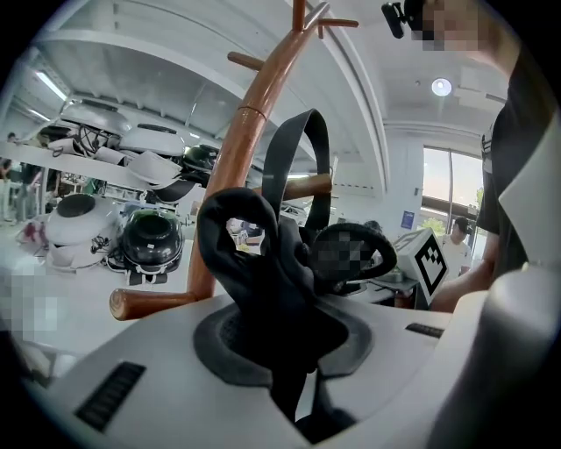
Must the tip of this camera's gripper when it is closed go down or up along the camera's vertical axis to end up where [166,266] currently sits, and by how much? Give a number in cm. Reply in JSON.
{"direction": "down", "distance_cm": 14.4}

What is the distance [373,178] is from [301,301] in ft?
10.113

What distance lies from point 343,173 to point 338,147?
4.023 ft

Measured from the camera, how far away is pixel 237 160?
10.7cm

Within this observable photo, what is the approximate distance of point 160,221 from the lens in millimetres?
536

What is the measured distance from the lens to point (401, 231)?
2.955m

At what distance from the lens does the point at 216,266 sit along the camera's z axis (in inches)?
3.02

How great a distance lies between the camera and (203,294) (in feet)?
0.388

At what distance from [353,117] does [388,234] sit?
10.930 ft

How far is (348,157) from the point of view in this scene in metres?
2.269

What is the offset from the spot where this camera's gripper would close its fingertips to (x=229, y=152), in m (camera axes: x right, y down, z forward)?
(-0.055, -0.117, -0.005)

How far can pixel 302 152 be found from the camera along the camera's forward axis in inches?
31.09

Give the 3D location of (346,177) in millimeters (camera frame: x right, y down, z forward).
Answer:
(1856, -1326, 3473)

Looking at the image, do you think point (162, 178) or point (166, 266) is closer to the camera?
point (162, 178)

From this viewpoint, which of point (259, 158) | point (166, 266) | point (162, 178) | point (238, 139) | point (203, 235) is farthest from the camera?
point (259, 158)

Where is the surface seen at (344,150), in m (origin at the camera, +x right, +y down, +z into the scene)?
(1.193, -1.414, 2.225)

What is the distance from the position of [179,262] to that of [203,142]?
898 millimetres

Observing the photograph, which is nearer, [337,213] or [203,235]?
[203,235]

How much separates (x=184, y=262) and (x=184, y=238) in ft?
0.488

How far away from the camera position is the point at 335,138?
1.991 metres

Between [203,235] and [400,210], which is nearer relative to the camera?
[203,235]

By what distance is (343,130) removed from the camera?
169.7 cm

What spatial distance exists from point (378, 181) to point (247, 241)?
2.818 m

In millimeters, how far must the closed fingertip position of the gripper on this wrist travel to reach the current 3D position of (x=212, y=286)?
85

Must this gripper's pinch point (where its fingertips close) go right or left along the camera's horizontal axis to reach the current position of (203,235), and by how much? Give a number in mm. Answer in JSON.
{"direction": "left", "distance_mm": 58}

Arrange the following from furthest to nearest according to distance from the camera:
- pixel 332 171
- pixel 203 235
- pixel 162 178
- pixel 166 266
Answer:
pixel 332 171 → pixel 166 266 → pixel 162 178 → pixel 203 235

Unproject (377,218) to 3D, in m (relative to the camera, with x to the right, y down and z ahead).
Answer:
(2.778, -0.140, 3.376)
